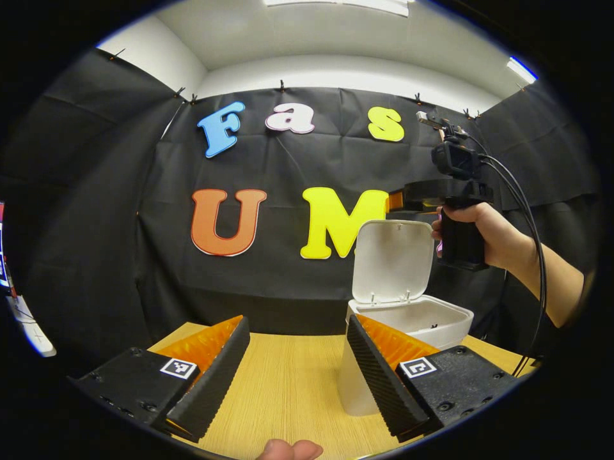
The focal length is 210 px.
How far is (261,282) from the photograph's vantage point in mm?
657

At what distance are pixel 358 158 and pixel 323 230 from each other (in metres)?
0.353

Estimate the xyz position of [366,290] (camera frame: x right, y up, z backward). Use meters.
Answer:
(0.121, -0.138, -0.383)

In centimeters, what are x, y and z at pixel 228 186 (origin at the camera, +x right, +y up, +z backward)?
(-29.8, 19.0, -71.7)

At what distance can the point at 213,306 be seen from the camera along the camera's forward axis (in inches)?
25.02

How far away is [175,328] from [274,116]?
43.13 inches

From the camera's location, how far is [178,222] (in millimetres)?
660

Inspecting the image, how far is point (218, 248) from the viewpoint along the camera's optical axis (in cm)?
66.7

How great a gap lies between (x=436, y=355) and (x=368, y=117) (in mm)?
959

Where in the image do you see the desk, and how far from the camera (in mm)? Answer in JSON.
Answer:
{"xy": [285, 383], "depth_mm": 351}

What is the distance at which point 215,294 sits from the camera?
638 millimetres

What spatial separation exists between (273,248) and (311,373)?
1.526 feet

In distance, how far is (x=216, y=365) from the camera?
0.073 m

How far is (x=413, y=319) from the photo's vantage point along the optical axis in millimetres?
378

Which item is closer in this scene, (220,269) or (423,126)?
(220,269)

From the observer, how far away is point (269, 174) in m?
0.730
